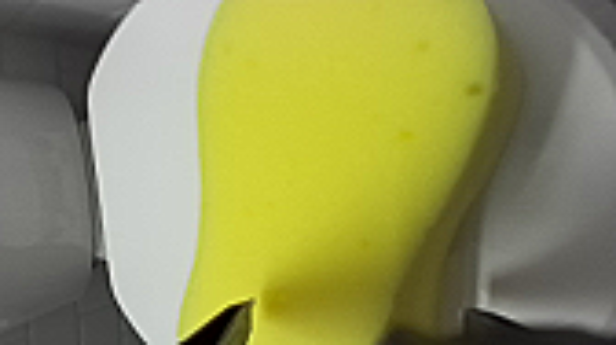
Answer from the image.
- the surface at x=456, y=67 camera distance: 0.087 m
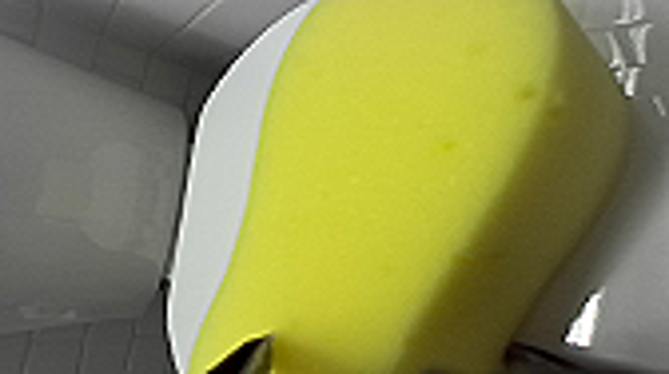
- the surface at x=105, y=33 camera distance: 0.589 m
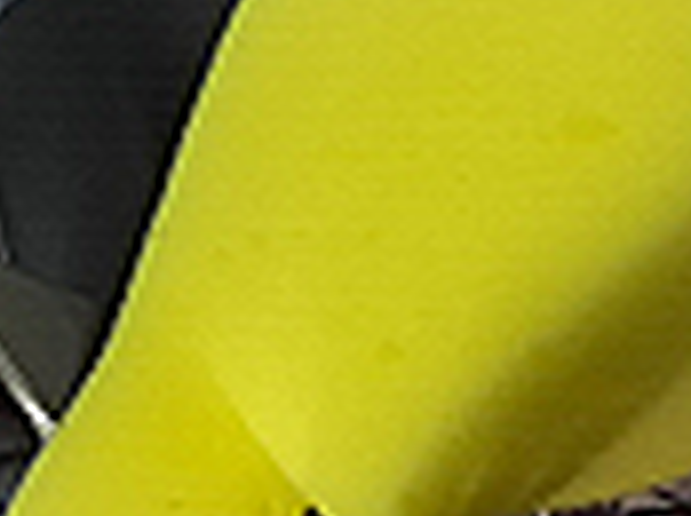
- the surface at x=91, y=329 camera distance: 0.341 m
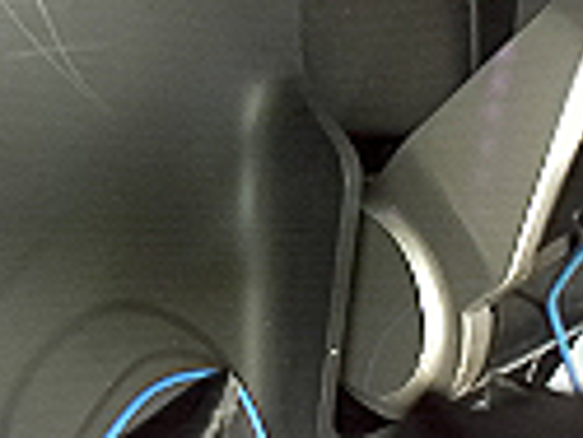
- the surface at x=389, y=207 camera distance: 0.193 m
